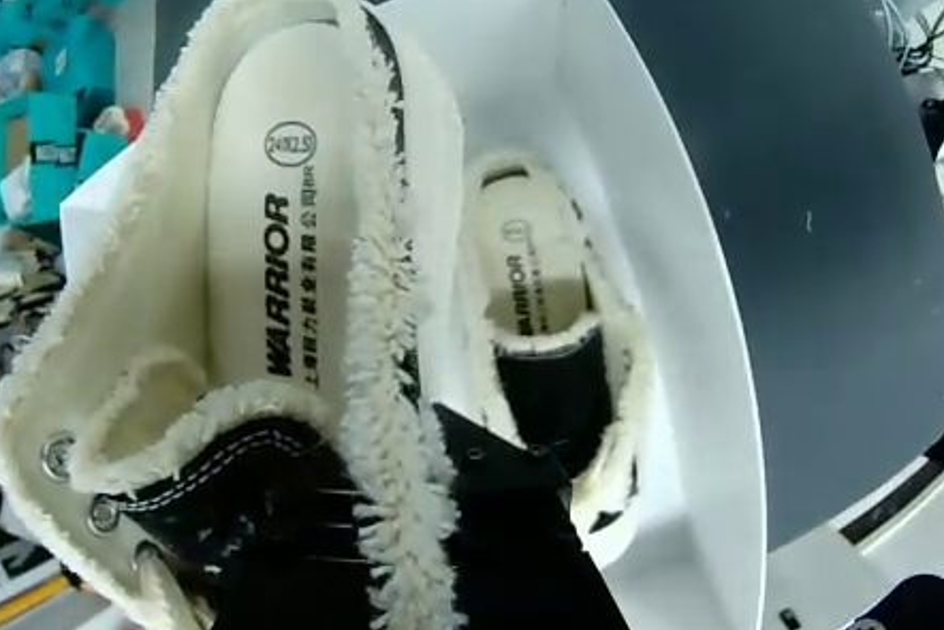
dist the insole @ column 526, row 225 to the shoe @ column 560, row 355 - 2.6 in
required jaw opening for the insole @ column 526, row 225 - 2.0 in
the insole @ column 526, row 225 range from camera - 8.8 in
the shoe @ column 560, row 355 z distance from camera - 7.8 in
